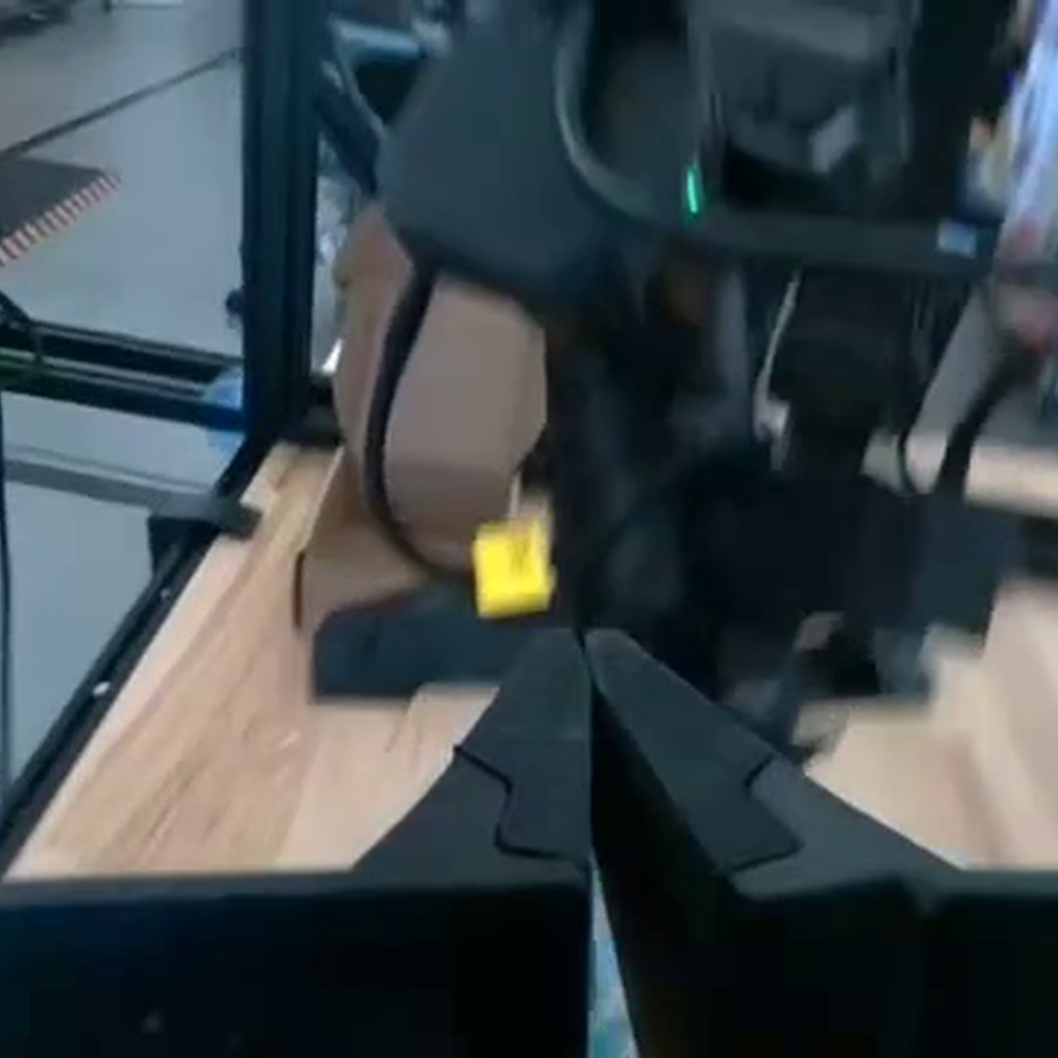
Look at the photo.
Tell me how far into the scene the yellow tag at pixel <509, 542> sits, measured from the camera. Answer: About 0.193 m.
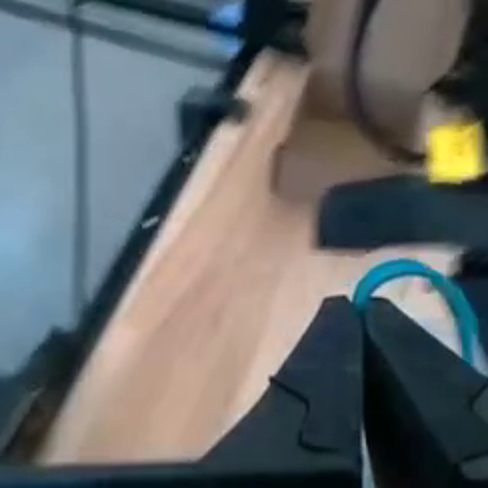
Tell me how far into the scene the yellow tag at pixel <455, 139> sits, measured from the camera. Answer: About 0.187 m.
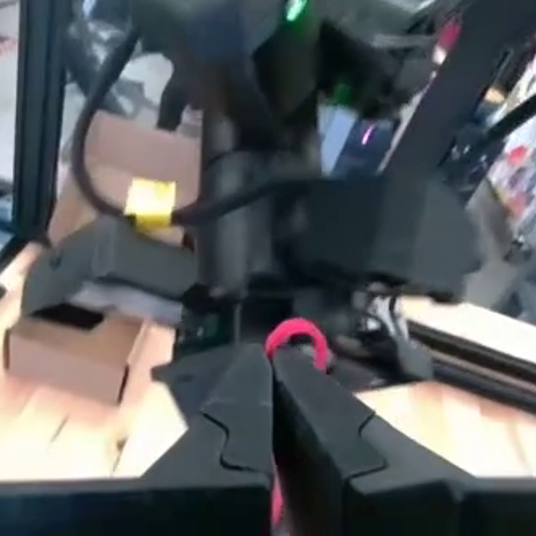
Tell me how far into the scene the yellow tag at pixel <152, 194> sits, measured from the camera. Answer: About 0.166 m.
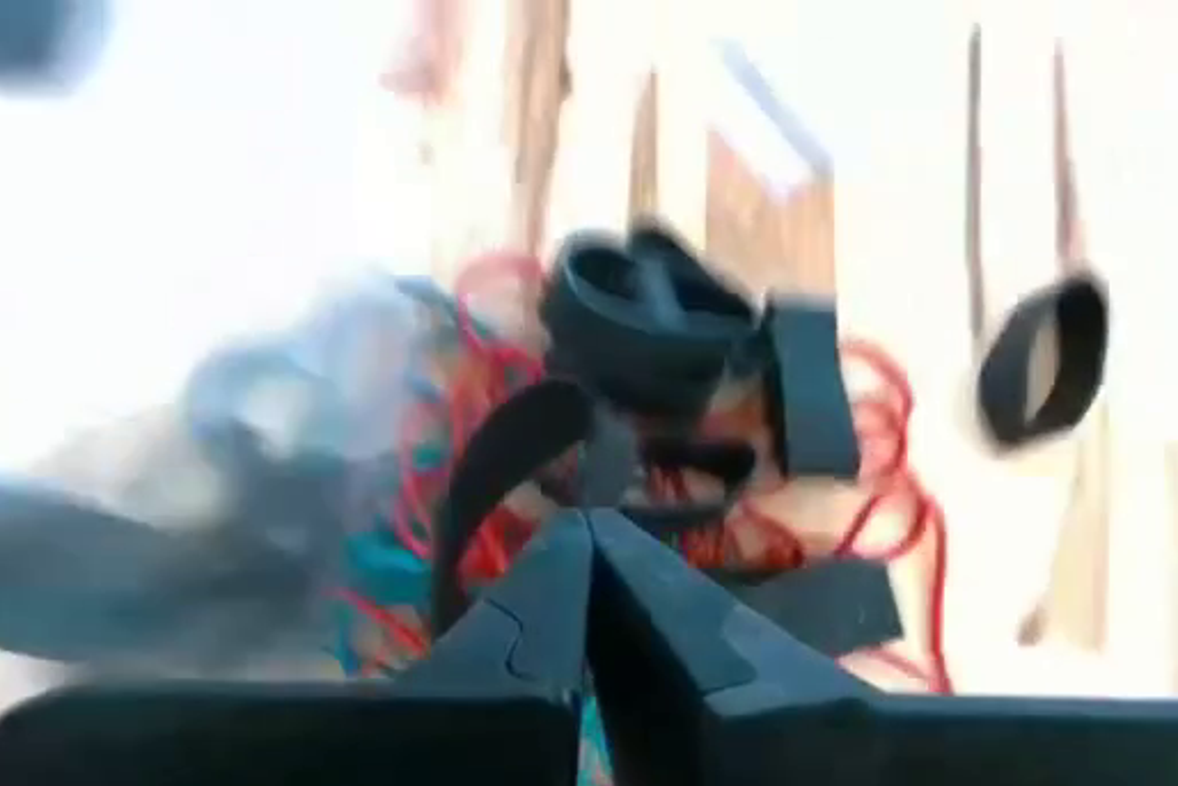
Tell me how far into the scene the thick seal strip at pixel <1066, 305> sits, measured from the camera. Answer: About 0.234 m.
